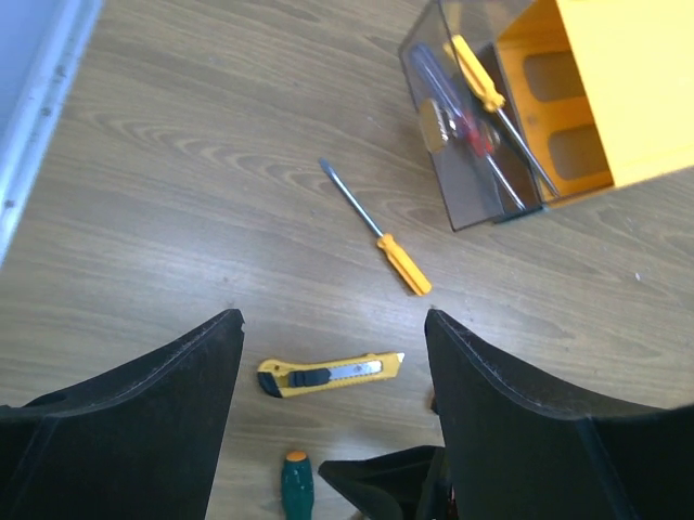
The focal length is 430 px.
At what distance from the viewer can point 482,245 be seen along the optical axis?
444 millimetres

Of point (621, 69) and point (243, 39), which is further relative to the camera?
point (243, 39)

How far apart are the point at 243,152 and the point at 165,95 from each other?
3.17 inches

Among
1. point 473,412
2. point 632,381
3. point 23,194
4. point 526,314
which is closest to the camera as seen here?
point 473,412

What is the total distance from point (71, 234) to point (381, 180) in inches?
10.69

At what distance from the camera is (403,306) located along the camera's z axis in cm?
41.0

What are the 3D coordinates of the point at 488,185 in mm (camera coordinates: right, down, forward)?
(115, -66, 352)

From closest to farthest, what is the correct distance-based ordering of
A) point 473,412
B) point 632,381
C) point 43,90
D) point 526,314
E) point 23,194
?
point 473,412
point 23,194
point 43,90
point 526,314
point 632,381

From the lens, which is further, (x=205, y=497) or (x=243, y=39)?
(x=243, y=39)

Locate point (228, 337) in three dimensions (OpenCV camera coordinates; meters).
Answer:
(-0.037, 0.022, 0.131)

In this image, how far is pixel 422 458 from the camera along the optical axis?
261mm

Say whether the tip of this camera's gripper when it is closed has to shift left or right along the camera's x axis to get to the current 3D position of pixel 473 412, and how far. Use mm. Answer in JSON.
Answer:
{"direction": "right", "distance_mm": 33}

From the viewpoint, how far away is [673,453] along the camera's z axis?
3.9 centimetres

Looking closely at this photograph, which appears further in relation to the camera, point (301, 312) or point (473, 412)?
point (301, 312)

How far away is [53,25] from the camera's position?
36.7 centimetres

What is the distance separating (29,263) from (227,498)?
0.793 ft

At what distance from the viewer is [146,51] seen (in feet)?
1.20

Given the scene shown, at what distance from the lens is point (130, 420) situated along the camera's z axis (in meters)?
0.07

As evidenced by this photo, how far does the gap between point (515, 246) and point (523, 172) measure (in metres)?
0.10

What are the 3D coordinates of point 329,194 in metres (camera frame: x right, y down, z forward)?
(-0.019, -0.067, 0.400)

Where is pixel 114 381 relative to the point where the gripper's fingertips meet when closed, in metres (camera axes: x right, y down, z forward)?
(-0.041, 0.005, -0.065)

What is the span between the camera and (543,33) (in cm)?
37.9

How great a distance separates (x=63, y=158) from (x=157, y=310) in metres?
0.14

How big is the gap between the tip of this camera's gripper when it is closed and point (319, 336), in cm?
23.8

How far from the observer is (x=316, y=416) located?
373 mm

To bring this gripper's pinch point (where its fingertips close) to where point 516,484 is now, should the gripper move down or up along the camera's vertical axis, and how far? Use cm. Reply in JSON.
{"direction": "down", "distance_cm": 1.7}

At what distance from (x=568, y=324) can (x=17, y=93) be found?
22.62 inches
